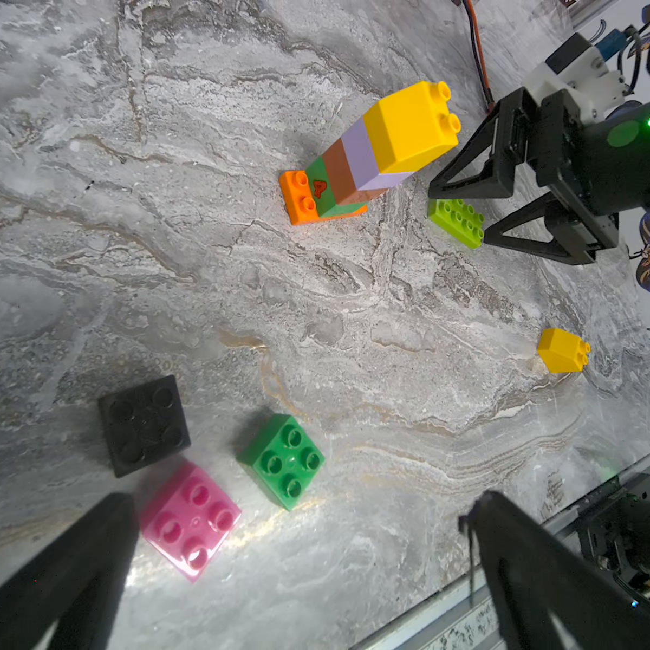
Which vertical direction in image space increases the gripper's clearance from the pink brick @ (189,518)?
up
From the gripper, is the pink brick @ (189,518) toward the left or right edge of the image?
left
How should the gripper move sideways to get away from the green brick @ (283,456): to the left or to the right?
right
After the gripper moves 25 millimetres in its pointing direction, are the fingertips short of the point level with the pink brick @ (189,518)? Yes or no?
yes
